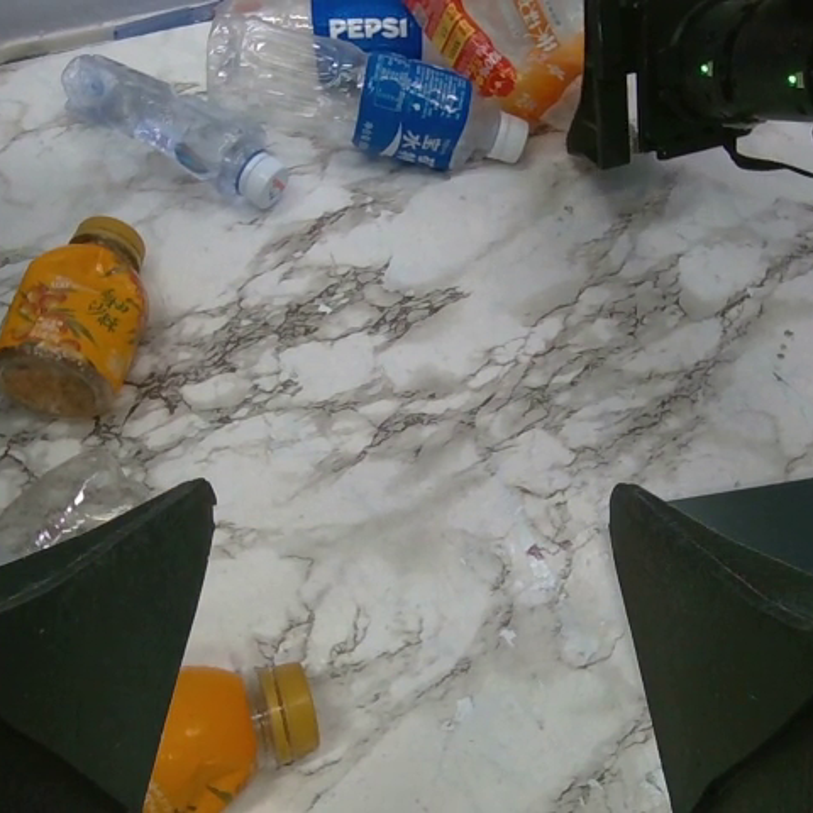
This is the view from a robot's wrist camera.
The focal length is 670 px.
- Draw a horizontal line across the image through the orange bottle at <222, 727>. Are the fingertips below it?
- no
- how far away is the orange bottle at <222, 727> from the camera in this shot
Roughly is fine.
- 27 centimeters
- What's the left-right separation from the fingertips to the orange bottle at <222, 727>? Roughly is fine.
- left 8 centimeters
